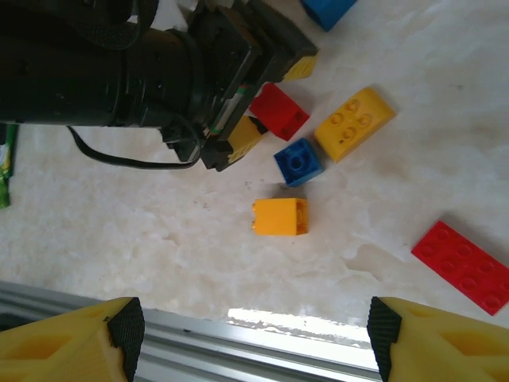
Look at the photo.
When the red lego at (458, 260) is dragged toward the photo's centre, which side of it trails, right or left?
Right.
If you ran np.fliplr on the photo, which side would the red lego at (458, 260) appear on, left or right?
Left.
